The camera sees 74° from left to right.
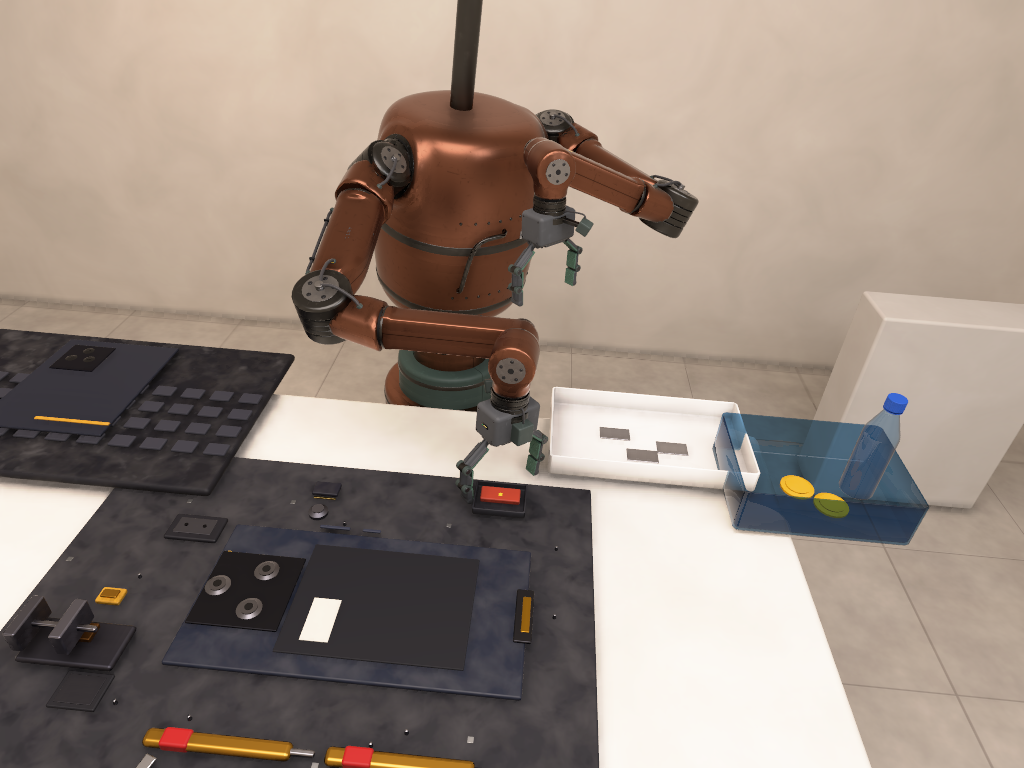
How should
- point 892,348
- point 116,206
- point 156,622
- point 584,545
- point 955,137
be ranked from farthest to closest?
point 116,206
point 955,137
point 892,348
point 584,545
point 156,622

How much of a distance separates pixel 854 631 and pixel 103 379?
1982 mm

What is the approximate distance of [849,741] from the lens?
0.878m

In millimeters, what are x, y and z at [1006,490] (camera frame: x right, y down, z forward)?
(1763, 380, 2420)

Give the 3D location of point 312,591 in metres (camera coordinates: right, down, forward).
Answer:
(-0.293, 0.304, 0.996)

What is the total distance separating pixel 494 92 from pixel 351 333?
1.655 metres

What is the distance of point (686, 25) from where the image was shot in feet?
7.538

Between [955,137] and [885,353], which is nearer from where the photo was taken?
[885,353]

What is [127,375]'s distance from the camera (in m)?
1.377

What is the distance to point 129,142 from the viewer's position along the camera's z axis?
266.9cm

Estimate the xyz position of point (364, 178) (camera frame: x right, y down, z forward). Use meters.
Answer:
(-0.286, -0.399, 1.317)

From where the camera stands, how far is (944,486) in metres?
2.273

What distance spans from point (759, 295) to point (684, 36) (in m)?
1.068

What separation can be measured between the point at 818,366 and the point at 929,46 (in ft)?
4.221

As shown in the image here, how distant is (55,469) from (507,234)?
98.9 cm

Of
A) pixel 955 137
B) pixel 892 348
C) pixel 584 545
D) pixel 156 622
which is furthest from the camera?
pixel 955 137

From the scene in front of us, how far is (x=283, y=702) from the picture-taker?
86.9 centimetres

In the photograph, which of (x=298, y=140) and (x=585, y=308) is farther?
(x=585, y=308)

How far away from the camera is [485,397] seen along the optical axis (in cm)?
188.8

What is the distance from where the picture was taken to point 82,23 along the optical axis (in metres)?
2.435

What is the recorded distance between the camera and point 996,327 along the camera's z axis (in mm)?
1936

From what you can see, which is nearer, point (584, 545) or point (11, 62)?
point (584, 545)

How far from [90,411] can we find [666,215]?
1.207 meters
